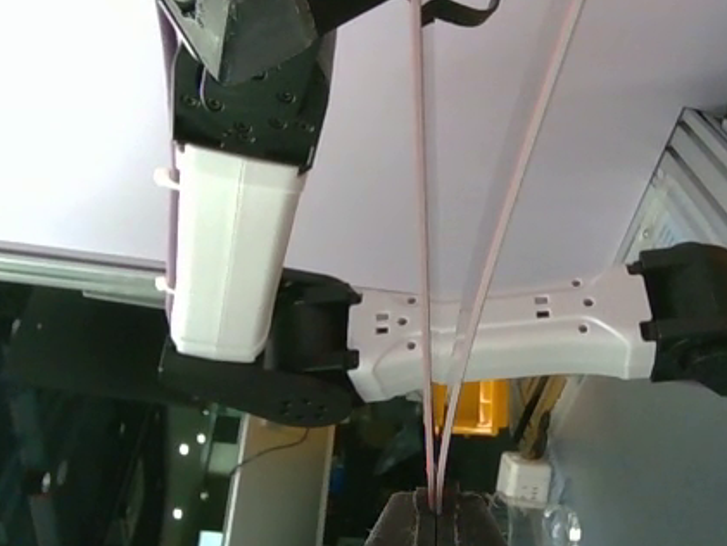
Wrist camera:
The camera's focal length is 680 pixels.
Tell me the distance between the camera and the surface at <42, 508>. Use a full sentence. As far as I can tell, the surface at <42, 508> is 180.9 inches from the camera.
Quick sanity check: the surface at <565, 120> more than 10 inches out from the camera? Answer yes or no. Yes.
Looking at this photo, is the surface at <334, 292> farther from the camera than the surface at <232, 69>? Answer yes or no. Yes.
what depth is the surface at <64, 498> at
Use a full sentence. The range from the camera to the surface at <64, 498> is 182.0 inches.
